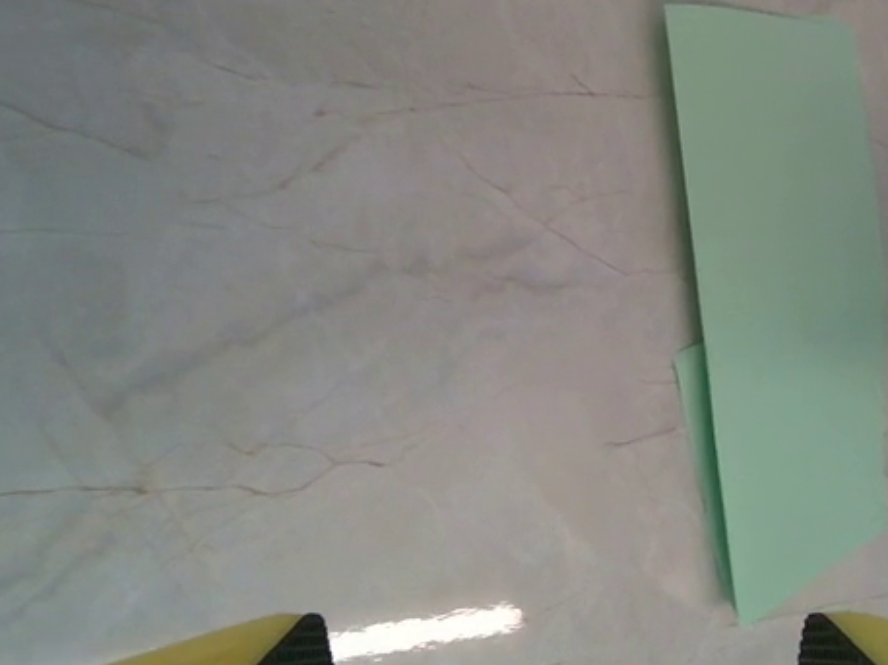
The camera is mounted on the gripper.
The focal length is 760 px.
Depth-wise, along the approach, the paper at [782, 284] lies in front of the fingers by 175 mm.
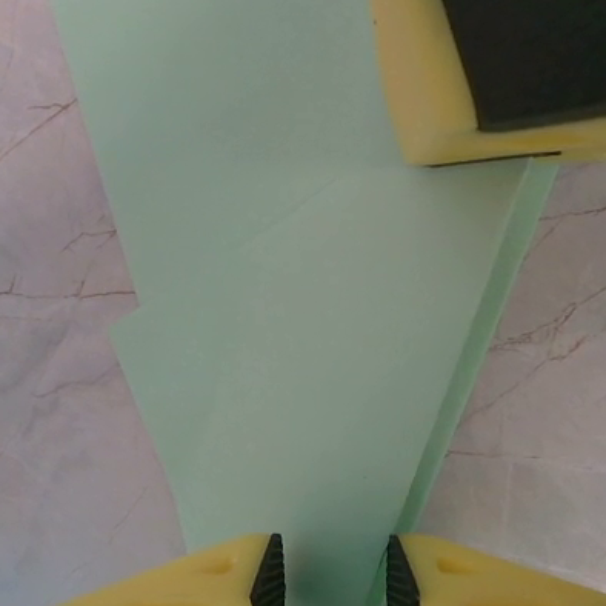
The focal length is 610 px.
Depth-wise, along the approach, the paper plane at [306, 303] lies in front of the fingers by 38 mm.
